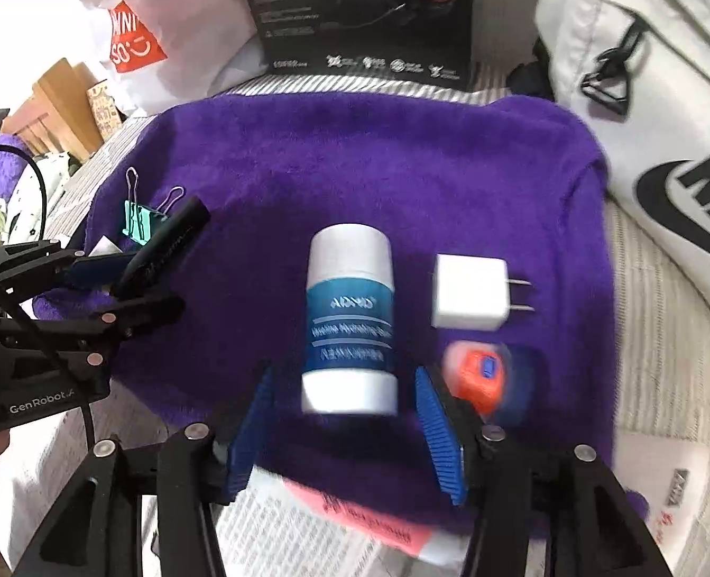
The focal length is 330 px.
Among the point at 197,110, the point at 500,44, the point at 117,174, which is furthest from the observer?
the point at 500,44

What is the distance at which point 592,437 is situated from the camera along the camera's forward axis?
0.088 meters

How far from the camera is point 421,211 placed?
17.5 centimetres

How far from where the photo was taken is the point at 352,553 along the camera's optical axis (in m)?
0.106

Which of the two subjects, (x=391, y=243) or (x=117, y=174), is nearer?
(x=391, y=243)

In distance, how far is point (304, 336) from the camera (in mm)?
150

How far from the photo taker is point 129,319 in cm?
12.9

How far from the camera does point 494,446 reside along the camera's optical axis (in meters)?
0.070

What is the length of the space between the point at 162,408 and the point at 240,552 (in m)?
0.079

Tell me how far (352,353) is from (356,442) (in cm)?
4.5

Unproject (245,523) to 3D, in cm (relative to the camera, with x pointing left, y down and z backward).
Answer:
(5.0, 10.9, -11.5)

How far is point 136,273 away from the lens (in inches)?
6.26

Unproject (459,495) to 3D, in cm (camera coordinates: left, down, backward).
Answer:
(-2.5, 4.9, -6.3)

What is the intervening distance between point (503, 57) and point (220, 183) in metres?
0.310

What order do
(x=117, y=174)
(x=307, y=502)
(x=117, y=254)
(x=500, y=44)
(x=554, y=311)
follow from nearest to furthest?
1. (x=307, y=502)
2. (x=554, y=311)
3. (x=117, y=254)
4. (x=117, y=174)
5. (x=500, y=44)

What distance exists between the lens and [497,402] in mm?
107

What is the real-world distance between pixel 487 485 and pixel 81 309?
24.7cm

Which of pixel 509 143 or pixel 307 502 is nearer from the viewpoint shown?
pixel 307 502

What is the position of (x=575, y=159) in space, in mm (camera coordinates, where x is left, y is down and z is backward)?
(-125, -72, -142)

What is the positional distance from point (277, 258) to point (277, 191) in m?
0.052

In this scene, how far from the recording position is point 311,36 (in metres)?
0.235

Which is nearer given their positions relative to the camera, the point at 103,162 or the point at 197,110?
the point at 197,110

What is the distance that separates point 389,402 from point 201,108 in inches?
10.32
